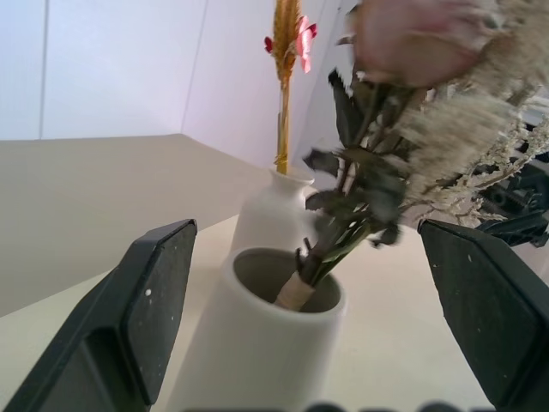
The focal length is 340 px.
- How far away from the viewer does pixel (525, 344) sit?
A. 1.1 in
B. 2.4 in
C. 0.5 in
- B
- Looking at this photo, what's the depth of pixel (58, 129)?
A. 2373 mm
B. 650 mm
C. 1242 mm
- B
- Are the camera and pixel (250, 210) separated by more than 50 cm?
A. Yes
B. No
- B
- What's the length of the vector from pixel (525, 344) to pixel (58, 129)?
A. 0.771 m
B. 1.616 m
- A
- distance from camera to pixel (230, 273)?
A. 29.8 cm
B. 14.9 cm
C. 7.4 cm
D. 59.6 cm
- B
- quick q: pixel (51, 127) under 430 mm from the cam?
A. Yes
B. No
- B
